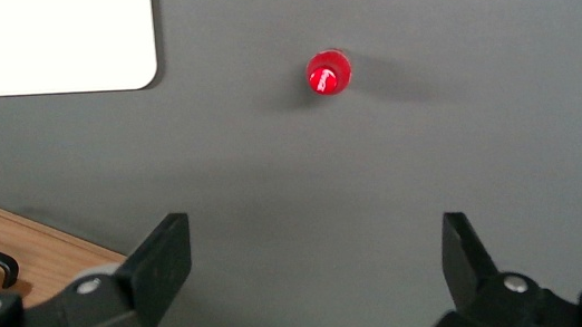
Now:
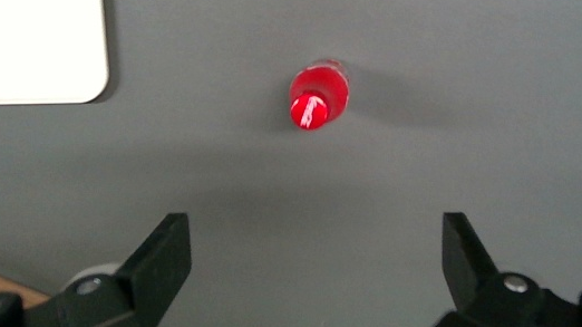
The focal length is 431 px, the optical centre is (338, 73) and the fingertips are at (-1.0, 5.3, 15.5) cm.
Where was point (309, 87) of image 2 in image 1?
[322, 63]
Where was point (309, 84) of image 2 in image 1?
[322, 61]
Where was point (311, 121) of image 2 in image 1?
[325, 87]
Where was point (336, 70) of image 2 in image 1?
[341, 54]
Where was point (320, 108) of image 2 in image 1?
[331, 78]
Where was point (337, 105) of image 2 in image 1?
[343, 78]
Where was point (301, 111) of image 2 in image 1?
[317, 80]
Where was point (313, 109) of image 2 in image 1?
[326, 79]
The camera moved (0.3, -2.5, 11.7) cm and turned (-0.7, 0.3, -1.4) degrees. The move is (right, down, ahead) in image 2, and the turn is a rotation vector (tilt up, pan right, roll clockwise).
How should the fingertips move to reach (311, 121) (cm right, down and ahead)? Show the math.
In image 1: (325, 87)
Lens distortion: small
With the camera's turn undone = (325, 87) rotated by (0.7, -0.3, 1.4) degrees = (322, 81)
Disparity in y = 81 − 121 = -40 px
Pixels from centre = 81 − 73 = 8 px
Depth = (focal length × move down − pixels from centre × move ahead) ÷ disparity = (431 × (-2.5) − 8 × 11.7) ÷ (-40) = (-1077.5 − 93.6) ÷ (-40) = -1171.1 ÷ (-40) = 29.3 cm
Right of the camera = (x − centre x) × depth ÷ focal length = (311 − 338) × 29.3 ÷ 431 = -1.8 cm
Down from the camera = (y − centre y) × depth ÷ focal length = (121 − 73) × 29.3 ÷ 431 = 3.3 cm
Offset = (right, down, depth) − fingertips = (-1.8, 3.3, 29.3) − (-1.0, 5.3, 15.5) = (-0.8, -2.0, 13.8) cm
Would closing now pinch that exact spot? no
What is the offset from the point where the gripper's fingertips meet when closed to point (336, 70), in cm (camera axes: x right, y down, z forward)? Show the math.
In image 1: (341, 54)
Lens distortion: small
With the camera's turn undone = (341, 54) rotated by (0.7, -0.3, 1.4) degrees = (339, 49)
Disparity in y = 49 − 70 = -21 px
Pixels from centre = 49 − 73 = -24 px
Depth = (focal length × move down − pixels from centre × move ahead) ÷ disparity = (431 × (-2.5) − (-24) × 11.7) ÷ (-21) = (-1077.5 − (-280.8)) ÷ (-21) = -796.7 ÷ (-21) = 37.9 cm
Right of the camera = (x − centre x) × depth ÷ focal length = (336 − 338) × 37.9 ÷ 431 = -0.2 cm
Down from the camera = (y − centre y) × depth ÷ focal length = (70 − 73) × 37.9 ÷ 431 = -0.3 cm
Offset = (right, down, depth) − fingertips = (-0.2, -0.3, 37.9) − (-1.0, 5.3, 15.5) = (0.8, -5.6, 22.4) cm
Would closing now pinch that exact spot? no
